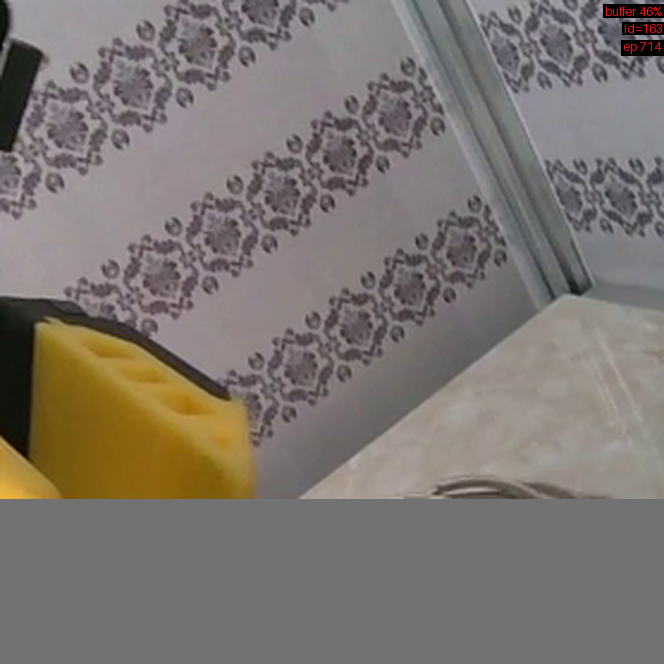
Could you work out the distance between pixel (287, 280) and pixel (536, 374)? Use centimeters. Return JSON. {"estimate_cm": 21.0}
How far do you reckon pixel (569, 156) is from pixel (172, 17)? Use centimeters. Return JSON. {"estimate_cm": 33.5}
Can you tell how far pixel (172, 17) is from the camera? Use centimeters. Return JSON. {"estimate_cm": 72.6}
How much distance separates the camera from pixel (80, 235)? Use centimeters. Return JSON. {"estimate_cm": 70.6}
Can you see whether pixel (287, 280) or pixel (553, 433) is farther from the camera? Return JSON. {"estimate": "pixel (287, 280)"}
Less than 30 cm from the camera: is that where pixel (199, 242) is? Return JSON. {"estimate": false}
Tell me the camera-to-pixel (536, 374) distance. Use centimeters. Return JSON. {"estimate_cm": 75.1}
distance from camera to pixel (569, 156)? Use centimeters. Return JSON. {"estimate_cm": 80.6}
